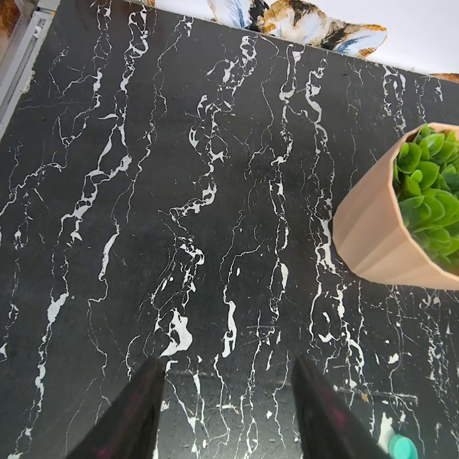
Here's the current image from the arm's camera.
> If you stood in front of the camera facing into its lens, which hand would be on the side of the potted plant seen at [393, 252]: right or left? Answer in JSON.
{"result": "left"}
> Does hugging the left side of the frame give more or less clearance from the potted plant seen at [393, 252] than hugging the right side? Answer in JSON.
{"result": "more"}
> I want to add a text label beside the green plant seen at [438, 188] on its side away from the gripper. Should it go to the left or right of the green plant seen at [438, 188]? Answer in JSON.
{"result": "right"}
